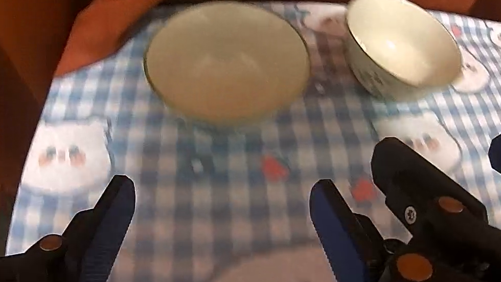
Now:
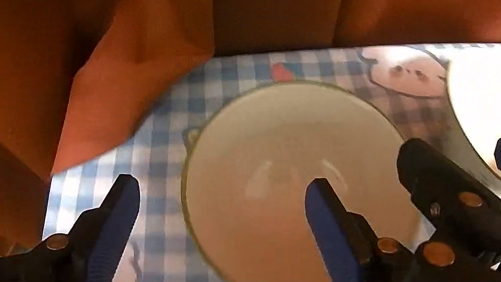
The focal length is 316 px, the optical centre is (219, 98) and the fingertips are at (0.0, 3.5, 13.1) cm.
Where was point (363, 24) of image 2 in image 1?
out of view
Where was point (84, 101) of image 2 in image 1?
[82, 28]
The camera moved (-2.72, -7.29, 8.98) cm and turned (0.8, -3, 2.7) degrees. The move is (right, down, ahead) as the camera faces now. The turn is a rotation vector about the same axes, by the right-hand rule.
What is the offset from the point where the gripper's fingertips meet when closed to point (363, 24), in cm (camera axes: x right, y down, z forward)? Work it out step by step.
Match in image 1: out of view, so can't triangulate
Depth ~ 27.6 cm
Right of the camera ~ 13.8 cm
Down from the camera ~ -7.1 cm
From the fingertips = (right, down, depth) - fingertips = (13.8, -7.1, 27.6) - (0.0, 3.5, 13.1) = (13.8, -10.6, 14.5) cm
Would the fingertips close on that exact spot? no
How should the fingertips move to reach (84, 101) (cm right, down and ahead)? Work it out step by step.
Match in image 1: (82, 28)
Lens distortion: too large to triangulate
Depth ~ 25.3 cm
Right of the camera ~ -11.6 cm
Down from the camera ~ 0.3 cm
From the fingertips = (right, down, depth) - fingertips = (-11.6, 0.3, 25.3) - (0.0, 3.5, 13.1) = (-11.6, -3.2, 12.2) cm
Would the fingertips close on that exact spot? no
